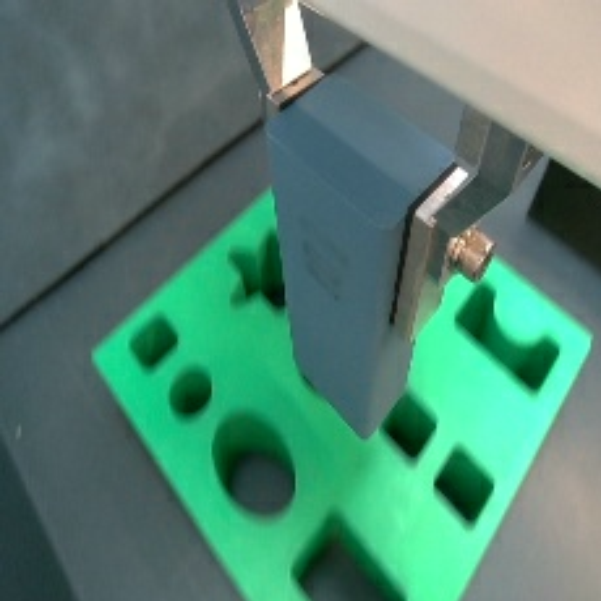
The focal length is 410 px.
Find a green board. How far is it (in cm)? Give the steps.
Pixel: (205, 372)
Edge pixels: (125, 322), (500, 518)
Size in pixels = sqrt((500 - 125)^2 + (518 - 322)^2) = 423 px
Real size: about 24.3 cm
Distance = focal length * real size / size in pixels = 410 * 24.3 / 423 = 23.6 cm
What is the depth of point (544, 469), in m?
0.276
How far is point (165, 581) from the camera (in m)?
0.248
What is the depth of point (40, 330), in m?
0.323
